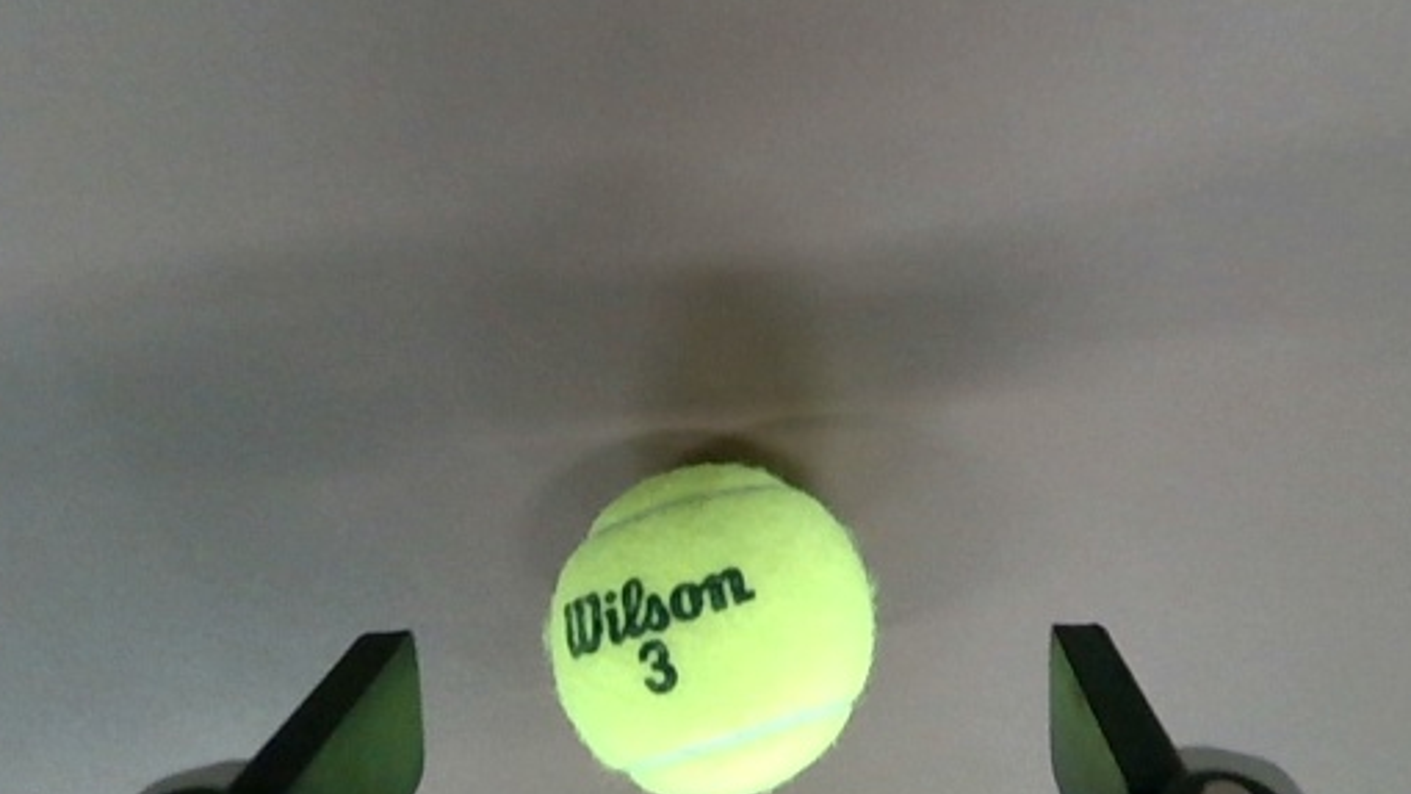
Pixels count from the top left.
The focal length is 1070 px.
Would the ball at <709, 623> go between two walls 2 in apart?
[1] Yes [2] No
2
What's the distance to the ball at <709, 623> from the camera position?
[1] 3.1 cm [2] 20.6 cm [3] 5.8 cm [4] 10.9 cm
2
